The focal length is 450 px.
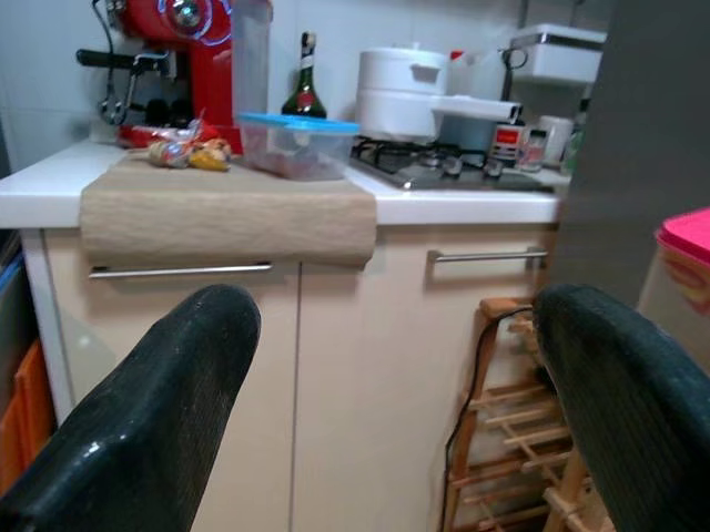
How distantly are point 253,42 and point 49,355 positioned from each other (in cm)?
59.7

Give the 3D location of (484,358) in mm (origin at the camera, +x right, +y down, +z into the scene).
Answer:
(214, 151, 759)

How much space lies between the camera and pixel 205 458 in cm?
7.7

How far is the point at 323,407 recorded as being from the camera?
71.5cm

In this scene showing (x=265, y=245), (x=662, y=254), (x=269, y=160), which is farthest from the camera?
(x=269, y=160)

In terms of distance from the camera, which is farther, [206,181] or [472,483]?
[472,483]

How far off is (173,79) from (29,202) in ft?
1.572

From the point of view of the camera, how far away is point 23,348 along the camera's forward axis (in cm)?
50.2

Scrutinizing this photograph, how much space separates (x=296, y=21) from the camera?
100.3cm

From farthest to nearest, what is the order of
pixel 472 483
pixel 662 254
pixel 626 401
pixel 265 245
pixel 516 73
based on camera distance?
pixel 516 73
pixel 472 483
pixel 265 245
pixel 662 254
pixel 626 401

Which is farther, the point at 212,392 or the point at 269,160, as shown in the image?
the point at 269,160

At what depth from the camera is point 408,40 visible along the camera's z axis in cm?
111.7

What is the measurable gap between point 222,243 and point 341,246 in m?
0.147

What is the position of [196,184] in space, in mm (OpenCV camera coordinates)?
(-198, -105, 554)

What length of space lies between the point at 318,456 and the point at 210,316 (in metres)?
0.742

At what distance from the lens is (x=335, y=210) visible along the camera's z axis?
0.564 metres

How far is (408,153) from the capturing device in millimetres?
864

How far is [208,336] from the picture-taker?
7.6 cm

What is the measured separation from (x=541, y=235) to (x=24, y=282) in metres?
0.710

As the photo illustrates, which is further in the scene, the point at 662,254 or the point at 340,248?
the point at 340,248

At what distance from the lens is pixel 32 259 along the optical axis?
489mm

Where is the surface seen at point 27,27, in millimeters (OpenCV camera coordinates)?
(-618, -456, 839)

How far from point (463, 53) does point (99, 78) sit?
32.11 inches
